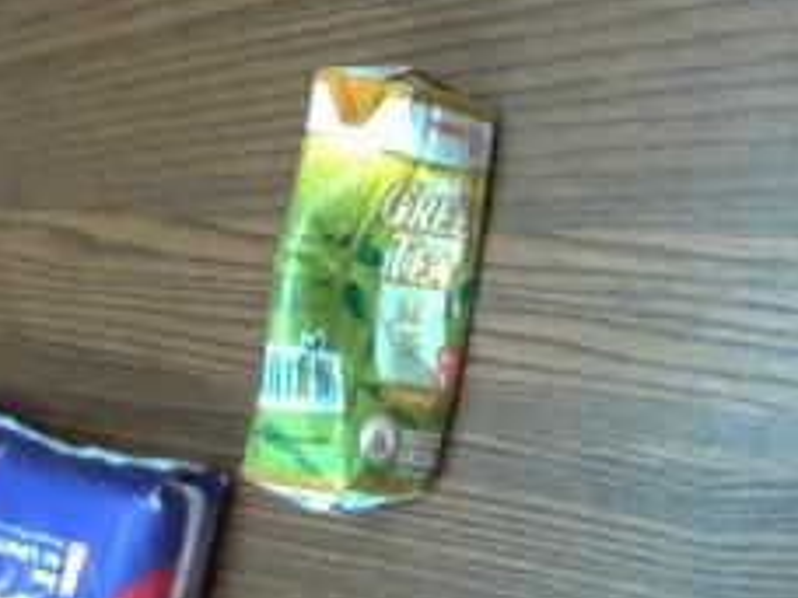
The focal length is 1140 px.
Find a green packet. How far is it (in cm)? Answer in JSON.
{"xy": [372, 302], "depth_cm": 35.6}
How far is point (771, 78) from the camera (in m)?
0.362
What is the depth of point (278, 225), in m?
0.424
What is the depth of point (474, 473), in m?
0.380
